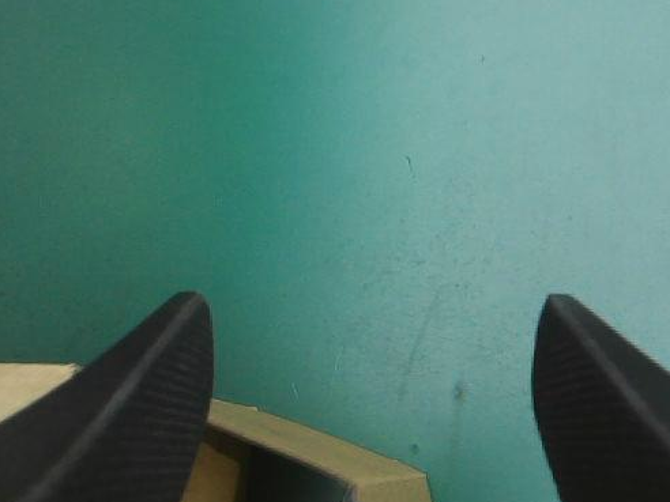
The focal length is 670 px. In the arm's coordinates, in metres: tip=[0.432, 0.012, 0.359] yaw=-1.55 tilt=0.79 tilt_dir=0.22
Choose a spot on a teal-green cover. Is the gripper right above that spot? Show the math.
Teal-green cover: pixel (379, 128)
Spot straight below the gripper: (457, 420)
Gap right in the image ≈ -0.045 m
Gap up in the image ≈ 0.184 m
Image right, in the arm's axes = (cos(yaw), sin(yaw)) = (cos(-1.55), sin(-1.55)) = (0.021, -1.000)
Image up, in the arm's axes = (-sin(yaw), cos(yaw)) = (1.000, 0.021)
Move = gap right × image right + gap up × image up = -0.045 × (0.021, -1.000) + 0.184 × (1.000, 0.021) = (0.183, 0.049) m
New position = tip + move = (0.432, 0.012) + (0.183, 0.049) = (0.615, 0.061) m
Distance to move = √(0.183² + 0.049²) = 0.189 m
Lined up (within 0.02 m)? 0.189 ≥ 0.02, so no
